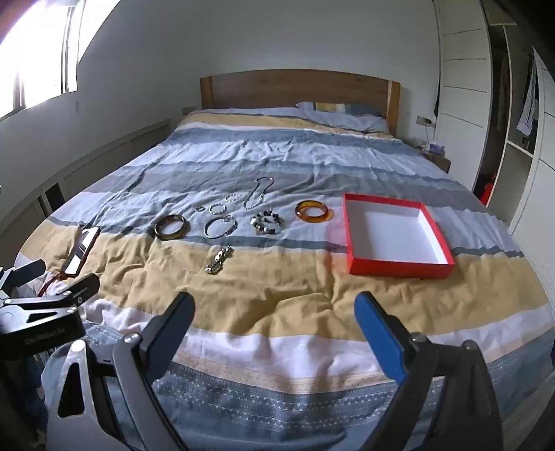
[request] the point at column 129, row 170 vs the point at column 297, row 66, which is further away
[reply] point at column 297, row 66
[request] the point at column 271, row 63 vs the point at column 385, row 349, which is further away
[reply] point at column 271, row 63
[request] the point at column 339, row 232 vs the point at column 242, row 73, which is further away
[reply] point at column 242, row 73
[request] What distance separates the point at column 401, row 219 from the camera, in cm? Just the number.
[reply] 43.8
